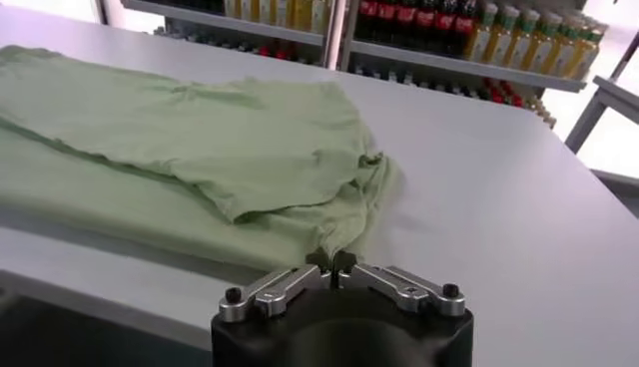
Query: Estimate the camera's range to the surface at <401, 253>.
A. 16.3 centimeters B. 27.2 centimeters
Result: B
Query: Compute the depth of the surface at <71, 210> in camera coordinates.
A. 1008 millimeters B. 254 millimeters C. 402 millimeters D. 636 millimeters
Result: B
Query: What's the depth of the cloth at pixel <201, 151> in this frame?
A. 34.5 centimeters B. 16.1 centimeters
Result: A
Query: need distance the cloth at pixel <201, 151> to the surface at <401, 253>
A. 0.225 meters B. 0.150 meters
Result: A
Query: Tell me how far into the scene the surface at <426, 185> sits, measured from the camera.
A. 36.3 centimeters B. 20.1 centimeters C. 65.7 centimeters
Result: A
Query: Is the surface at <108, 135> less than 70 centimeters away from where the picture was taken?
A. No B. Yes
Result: B
